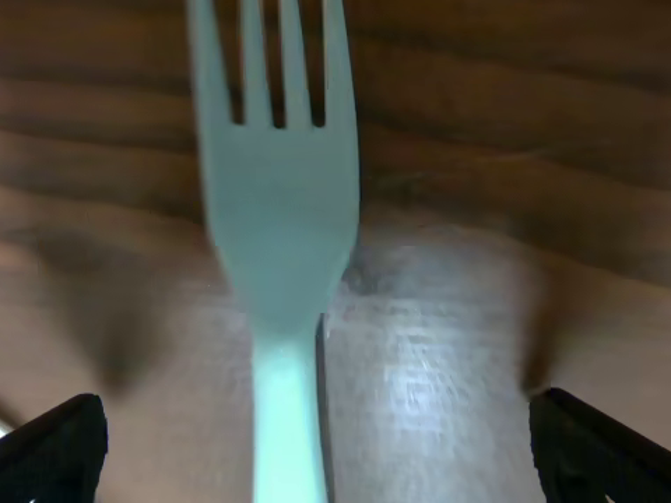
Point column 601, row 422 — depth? The depth is 3.0 inches.
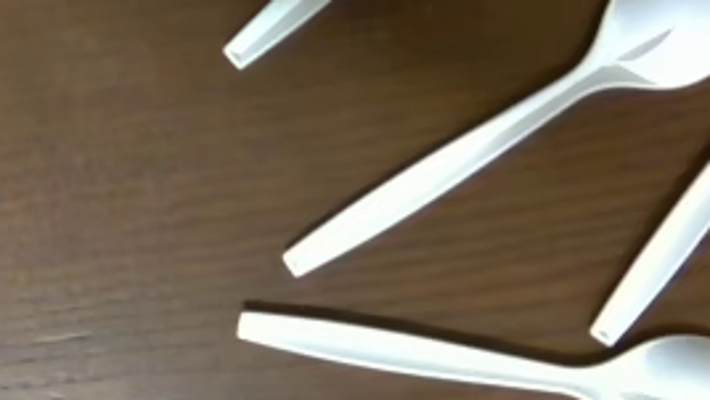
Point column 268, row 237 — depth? The depth is 10.1 inches.
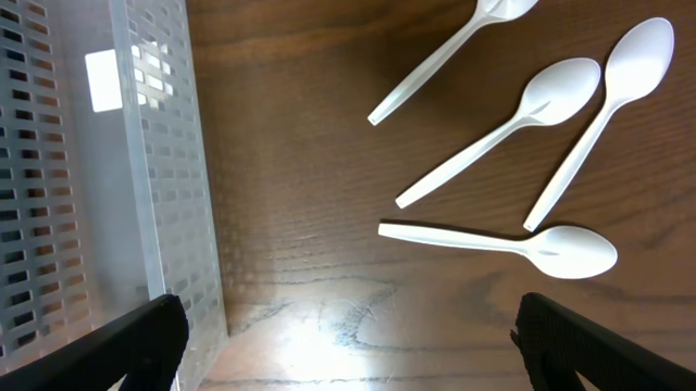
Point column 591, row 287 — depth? The depth is 9.8 inches.
